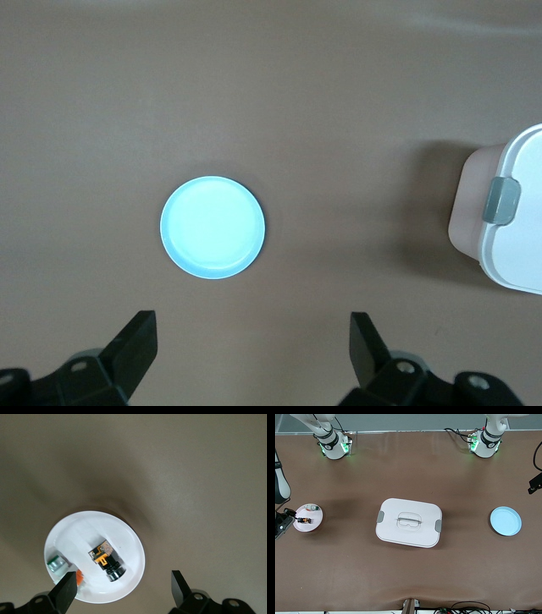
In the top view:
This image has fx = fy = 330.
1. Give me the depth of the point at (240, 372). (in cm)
About 63.3 cm
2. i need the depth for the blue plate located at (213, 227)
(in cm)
About 59.8 cm
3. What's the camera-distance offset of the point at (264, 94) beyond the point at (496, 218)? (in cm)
About 13.2 cm
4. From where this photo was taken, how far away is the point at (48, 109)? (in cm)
About 57.6 cm
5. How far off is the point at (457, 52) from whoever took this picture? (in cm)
About 57.8 cm
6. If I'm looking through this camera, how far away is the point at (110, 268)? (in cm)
About 60.7 cm
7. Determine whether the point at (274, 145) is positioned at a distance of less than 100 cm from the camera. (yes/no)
Yes
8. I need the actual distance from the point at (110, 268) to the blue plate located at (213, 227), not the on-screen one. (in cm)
About 20.8 cm
